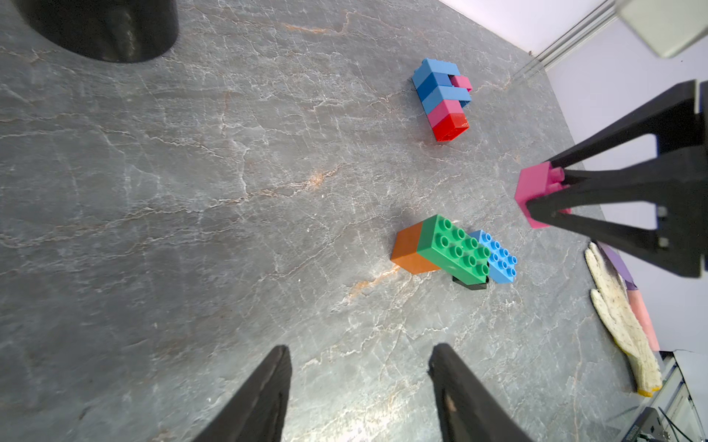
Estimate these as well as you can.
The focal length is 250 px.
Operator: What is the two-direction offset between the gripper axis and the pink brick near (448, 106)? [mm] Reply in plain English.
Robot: Aligning the claw with the pink brick near (448, 106) in the gripper frame takes 117 mm right and 63 mm up.
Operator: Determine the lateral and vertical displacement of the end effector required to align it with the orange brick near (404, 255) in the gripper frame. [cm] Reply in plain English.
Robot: The in-plane displacement from the gripper axis to the orange brick near (404, 255) amounts to 4.4 cm right and 4.5 cm down.
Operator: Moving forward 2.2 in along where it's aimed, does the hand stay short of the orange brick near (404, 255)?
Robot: yep
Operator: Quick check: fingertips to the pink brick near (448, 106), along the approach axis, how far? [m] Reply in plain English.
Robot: In the gripper's forward direction, the gap from the tips to the pink brick near (448, 106) measures 0.281 m.
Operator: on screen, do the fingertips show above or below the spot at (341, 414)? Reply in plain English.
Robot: In the image, the fingertips are above the spot at (341, 414).
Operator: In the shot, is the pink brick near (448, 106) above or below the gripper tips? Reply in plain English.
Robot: The pink brick near (448, 106) appears above the gripper tips in the shot.
